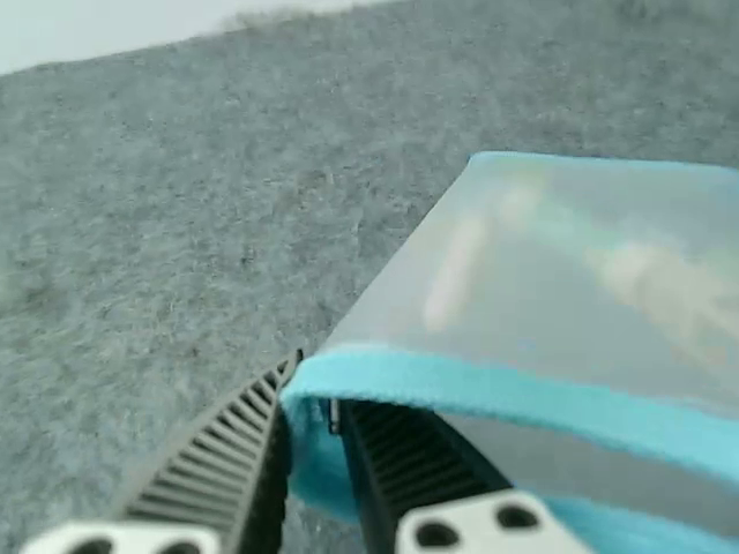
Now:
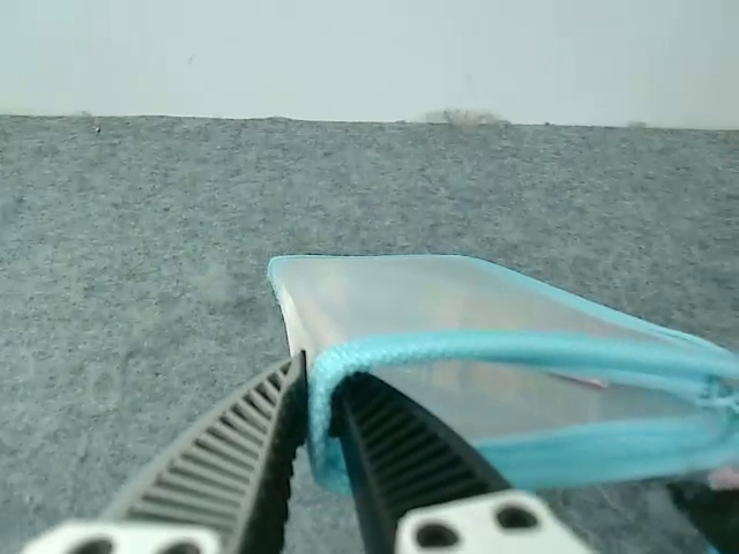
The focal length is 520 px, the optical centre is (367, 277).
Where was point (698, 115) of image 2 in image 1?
out of view
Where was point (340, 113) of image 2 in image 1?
[118, 43]
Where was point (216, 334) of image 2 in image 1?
[10, 338]
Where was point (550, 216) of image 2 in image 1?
[373, 108]
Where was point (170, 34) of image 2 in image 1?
out of view
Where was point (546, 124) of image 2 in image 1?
[354, 8]
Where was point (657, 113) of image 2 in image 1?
out of view
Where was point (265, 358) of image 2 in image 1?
[75, 350]
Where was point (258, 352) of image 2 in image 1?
[65, 346]
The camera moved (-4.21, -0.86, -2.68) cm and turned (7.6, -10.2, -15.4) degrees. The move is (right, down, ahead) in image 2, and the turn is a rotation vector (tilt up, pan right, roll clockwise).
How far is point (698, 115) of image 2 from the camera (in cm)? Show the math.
In image 1: out of view, so can't triangulate
Depth ~ 44.2 cm
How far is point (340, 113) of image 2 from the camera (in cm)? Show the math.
In image 1: (118, 43)
Lens distortion: small
Without the rotation = (118, 43) rotated by (-7.6, 10.2, 15.4) degrees = (286, 92)
Parallax in x = 286 - 340 = -54 px
Pixels from centre = 286 - 367 = -81 px
Depth = (focal length * move right - pixels from centre * move ahead) / parallax = (520 * (-4.21) - (-81) * (-2.68)) / (-54) = (-2189.2 - 217.08) / (-54) = -2406.28 / (-54) = 44.6 cm
